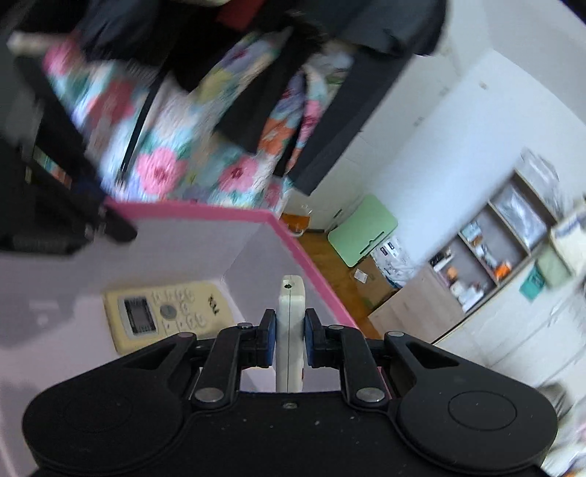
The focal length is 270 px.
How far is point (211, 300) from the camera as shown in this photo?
0.262 meters

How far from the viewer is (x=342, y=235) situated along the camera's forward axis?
2398 mm

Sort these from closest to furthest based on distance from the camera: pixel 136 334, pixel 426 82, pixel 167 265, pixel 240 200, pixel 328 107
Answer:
pixel 136 334 < pixel 167 265 < pixel 328 107 < pixel 240 200 < pixel 426 82

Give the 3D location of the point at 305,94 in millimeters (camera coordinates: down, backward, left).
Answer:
(-552, -830, -47)

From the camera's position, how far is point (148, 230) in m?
0.181

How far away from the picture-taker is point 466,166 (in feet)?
5.512

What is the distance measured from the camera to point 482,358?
1368 millimetres

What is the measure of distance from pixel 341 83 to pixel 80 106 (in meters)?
0.764

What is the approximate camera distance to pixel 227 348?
82mm

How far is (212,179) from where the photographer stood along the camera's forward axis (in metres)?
0.910

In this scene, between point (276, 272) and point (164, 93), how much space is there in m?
0.609

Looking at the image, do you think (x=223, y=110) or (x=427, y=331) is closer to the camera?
(x=223, y=110)

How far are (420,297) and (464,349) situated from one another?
48.8 cm

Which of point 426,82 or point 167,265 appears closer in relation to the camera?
point 167,265

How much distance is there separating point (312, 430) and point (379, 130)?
197.9 centimetres

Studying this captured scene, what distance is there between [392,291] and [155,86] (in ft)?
6.258

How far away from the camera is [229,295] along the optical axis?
11.63 inches

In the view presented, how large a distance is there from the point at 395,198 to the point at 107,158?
79.78 inches

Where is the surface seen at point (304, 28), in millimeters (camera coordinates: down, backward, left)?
(-644, -581, -37)

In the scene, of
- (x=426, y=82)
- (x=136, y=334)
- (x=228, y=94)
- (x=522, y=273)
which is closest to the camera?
(x=136, y=334)

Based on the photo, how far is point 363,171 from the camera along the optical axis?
2031 millimetres

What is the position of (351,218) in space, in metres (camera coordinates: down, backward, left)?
(-0.309, -2.357, -0.527)
